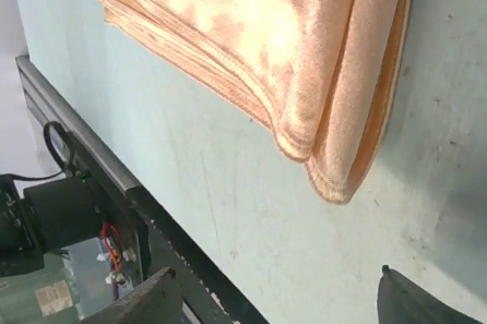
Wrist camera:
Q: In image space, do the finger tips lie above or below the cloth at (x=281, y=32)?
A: Below.
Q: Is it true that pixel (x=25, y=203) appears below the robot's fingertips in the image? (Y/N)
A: N.
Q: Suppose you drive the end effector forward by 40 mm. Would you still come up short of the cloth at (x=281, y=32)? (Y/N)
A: Y.
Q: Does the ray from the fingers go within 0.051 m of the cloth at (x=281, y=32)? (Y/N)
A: Y.
